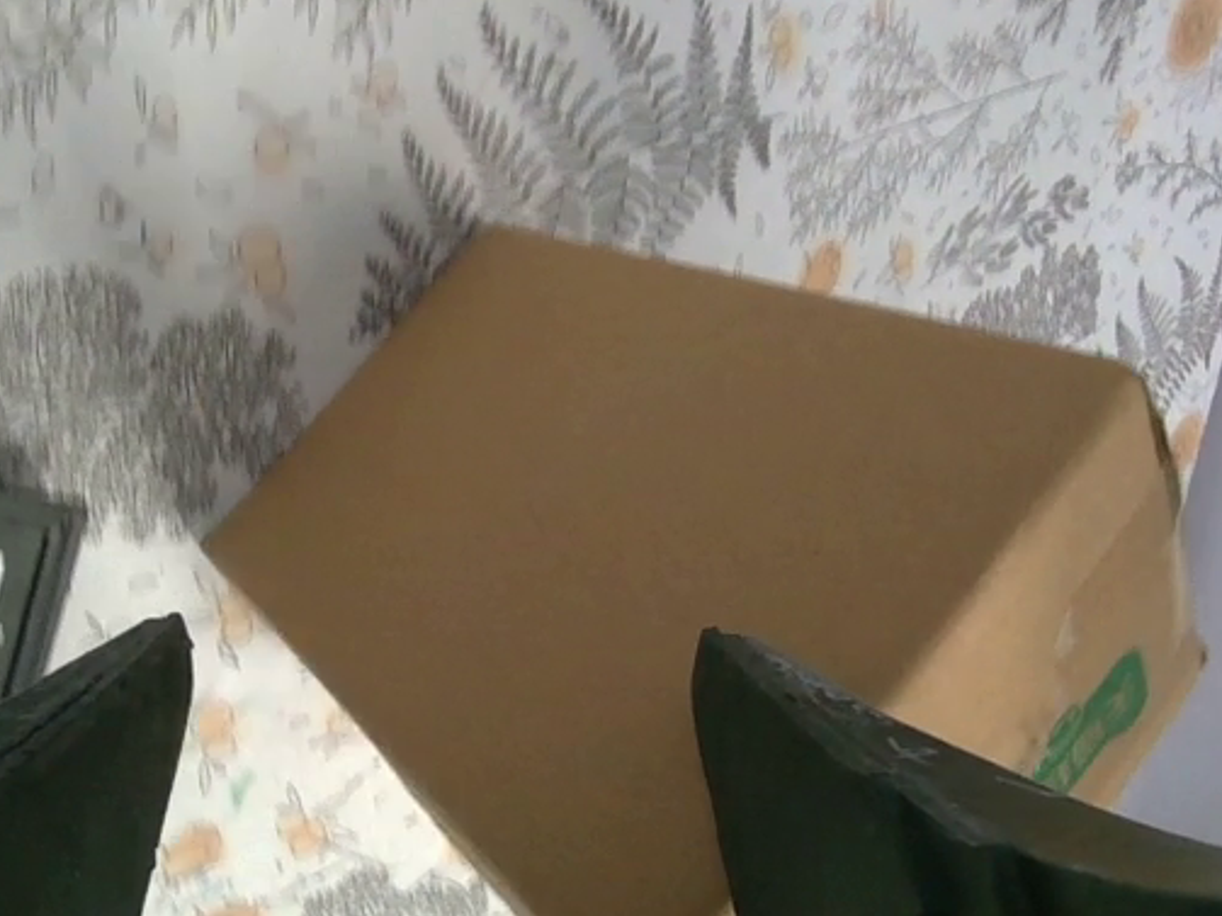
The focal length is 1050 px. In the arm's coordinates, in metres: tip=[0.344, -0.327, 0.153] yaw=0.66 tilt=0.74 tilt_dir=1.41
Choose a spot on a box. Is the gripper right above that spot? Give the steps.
Box: pixel (642, 450)
Spot straight below the gripper: (135, 419)
Error right in the image ≈ 0.064 m
Error up in the image ≈ 0.011 m, ignoring height (the point only appears below the landing spot because of the viewpoint)
Image right, in the arm's axes = (cos(yaw), sin(yaw)) = (cos(0.66), sin(0.66)) = (0.790, 0.613)
Image up, in the arm's axes = (-sin(yaw), cos(yaw)) = (-0.613, 0.790)
Move = error right * image right + error up * image up = 0.064 * (0.790, 0.613) + 0.011 * (-0.613, 0.790) = (0.044, 0.048) m
Goal = tip + move = (0.344, -0.327) + (0.044, 0.048) = (0.388, -0.279) m
Distance to move = sqrt(0.044^2 + 0.048^2) = 0.065 m
Lined up (within 0.02 m)? 0.065 >= 0.02, so no
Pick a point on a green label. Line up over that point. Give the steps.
Green label: pixel (1099, 720)
Spot straight below the gripper: (135, 419)
Error right in the image ≈ 0.106 m
Error up in the image ≈ -0.025 m
Image right, in the arm's axes = (cos(yaw), sin(yaw)) = (cos(0.66), sin(0.66)) = (0.790, 0.613)
Image up, in the arm's axes = (-sin(yaw), cos(yaw)) = (-0.613, 0.790)
Move = error right * image right + error up * image up = 0.106 * (0.790, 0.613) + (-0.025) * (-0.613, 0.790) = (0.099, 0.045) m
Goal = tip + move = (0.344, -0.327) + (0.099, 0.045) = (0.443, -0.282) m
Distance to move = sqrt(0.099^2 + 0.045^2) = 0.109 m
Lined up already (within 0.02 m)? 0.109 >= 0.02, so no
